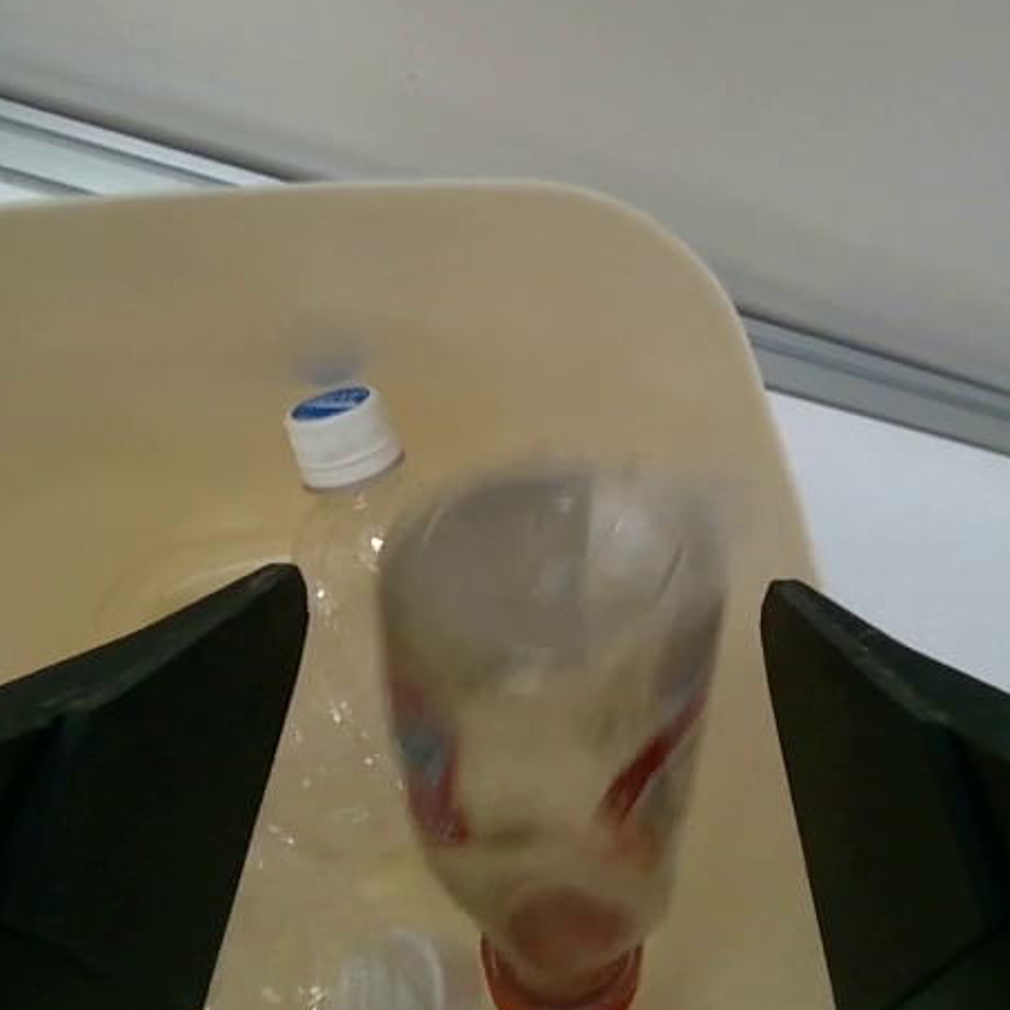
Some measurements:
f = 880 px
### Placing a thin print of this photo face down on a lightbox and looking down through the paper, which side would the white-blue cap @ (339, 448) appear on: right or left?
right

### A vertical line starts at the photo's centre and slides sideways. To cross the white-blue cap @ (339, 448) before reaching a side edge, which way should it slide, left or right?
left

